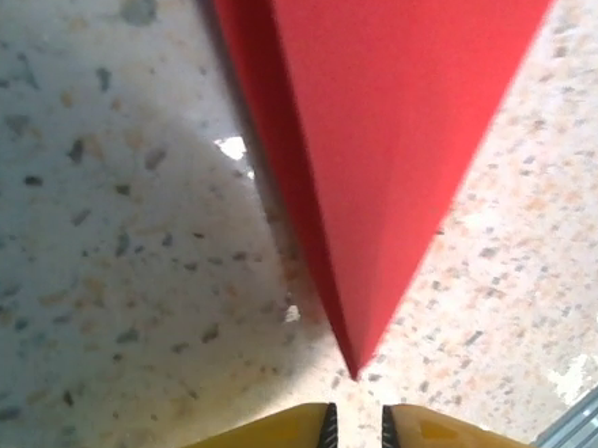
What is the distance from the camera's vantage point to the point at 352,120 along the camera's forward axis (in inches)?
2.80

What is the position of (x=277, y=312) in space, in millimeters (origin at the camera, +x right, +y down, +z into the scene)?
(-3, 15, 88)

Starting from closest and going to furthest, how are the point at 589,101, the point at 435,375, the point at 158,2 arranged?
the point at 158,2, the point at 589,101, the point at 435,375

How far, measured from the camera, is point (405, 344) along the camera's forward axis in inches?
4.53

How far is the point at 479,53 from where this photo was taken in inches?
3.10

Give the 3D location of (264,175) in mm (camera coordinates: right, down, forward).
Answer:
(-5, -7, 73)

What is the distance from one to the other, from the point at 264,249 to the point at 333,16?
0.111 feet

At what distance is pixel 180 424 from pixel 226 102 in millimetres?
54

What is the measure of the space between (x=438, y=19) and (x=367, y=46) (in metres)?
0.012

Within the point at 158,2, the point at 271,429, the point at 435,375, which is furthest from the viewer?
the point at 435,375

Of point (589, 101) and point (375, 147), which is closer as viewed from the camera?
point (375, 147)

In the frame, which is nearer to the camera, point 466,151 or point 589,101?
point 466,151

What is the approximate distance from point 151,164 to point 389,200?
34 millimetres

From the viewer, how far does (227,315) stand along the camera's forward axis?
0.268 ft

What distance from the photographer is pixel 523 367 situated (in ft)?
0.535

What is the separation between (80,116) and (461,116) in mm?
55

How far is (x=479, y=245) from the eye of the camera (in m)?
0.112

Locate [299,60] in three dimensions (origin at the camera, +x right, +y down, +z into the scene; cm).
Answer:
(0.0, -2.0, 6.6)

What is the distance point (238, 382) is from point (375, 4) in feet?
0.206

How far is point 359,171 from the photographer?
74 mm

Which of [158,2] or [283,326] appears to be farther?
[283,326]

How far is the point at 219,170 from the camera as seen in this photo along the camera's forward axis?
0.226 feet

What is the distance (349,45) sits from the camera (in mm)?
67
